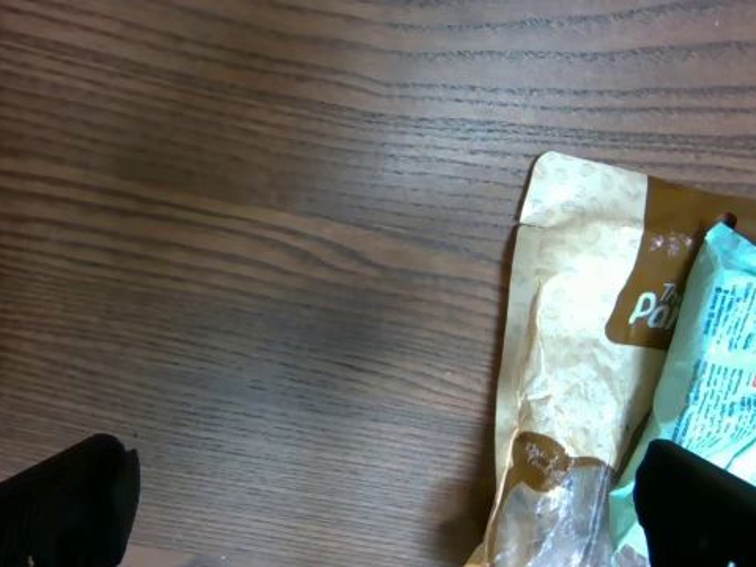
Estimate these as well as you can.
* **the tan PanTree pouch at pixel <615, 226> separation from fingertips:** 14.0 cm.
